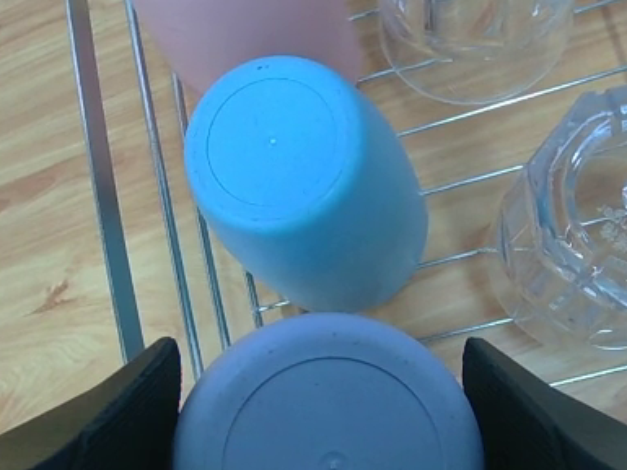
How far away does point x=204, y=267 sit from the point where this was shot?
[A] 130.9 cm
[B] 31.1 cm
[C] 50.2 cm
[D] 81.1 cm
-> [B] 31.1 cm
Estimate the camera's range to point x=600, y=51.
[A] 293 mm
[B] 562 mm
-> [A] 293 mm
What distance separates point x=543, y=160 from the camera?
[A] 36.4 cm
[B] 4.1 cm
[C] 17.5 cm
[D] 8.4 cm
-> [C] 17.5 cm
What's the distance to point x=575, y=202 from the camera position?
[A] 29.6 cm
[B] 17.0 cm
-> [B] 17.0 cm
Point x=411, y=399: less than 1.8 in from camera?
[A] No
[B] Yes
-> [A] No
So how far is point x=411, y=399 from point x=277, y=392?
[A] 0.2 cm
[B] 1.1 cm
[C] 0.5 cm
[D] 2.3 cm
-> [D] 2.3 cm
